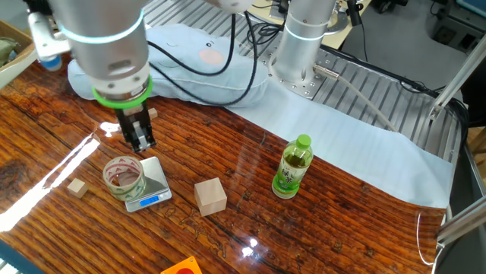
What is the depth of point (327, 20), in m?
0.99
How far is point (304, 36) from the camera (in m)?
1.01
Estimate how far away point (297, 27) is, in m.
1.00
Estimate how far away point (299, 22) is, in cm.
98.3
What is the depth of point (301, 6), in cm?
95.2
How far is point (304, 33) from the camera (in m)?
1.00
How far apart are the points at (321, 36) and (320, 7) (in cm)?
10.7
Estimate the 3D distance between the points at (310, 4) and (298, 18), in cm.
5.4
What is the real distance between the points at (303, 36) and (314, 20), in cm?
6.0
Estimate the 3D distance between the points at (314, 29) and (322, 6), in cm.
7.2
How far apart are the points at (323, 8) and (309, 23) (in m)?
0.06
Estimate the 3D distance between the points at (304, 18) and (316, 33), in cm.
6.1
